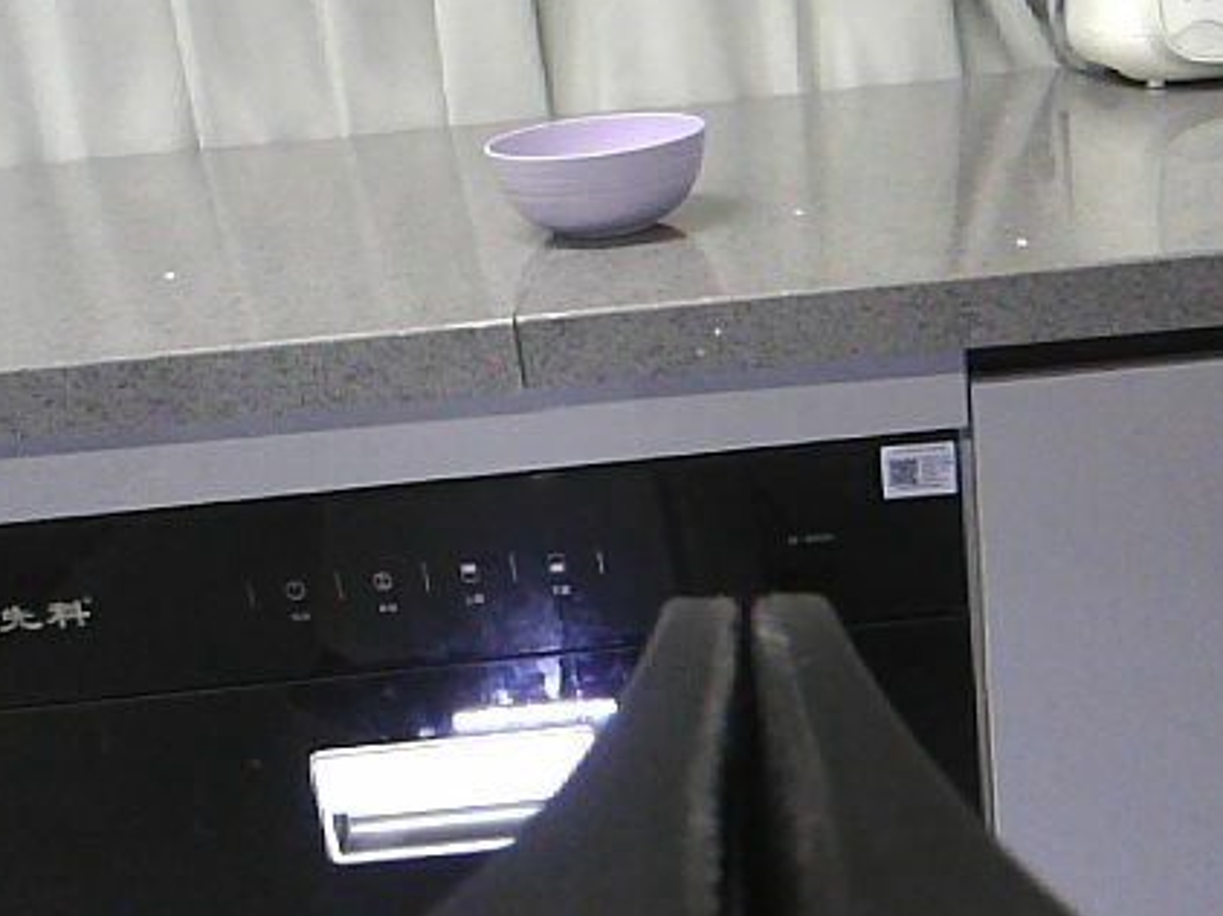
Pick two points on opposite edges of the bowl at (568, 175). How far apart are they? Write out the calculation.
Physical size ≈ 11.5 cm
Opposite edges: (497, 175), (696, 175)
Size in the image = 696 - 497 = 199 px
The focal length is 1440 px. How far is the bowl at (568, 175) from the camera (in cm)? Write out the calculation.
Depth = focal length * physical size / size in the image = 1440 * 11.5 / 199 = 83.2 cm
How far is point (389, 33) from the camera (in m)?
1.314
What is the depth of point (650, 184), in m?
0.827
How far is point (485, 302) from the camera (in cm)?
75.3
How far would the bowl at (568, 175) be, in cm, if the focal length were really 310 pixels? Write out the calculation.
Depth = focal length * physical size / size in the image = 310 * 11.5 / 199 = 17.9 cm
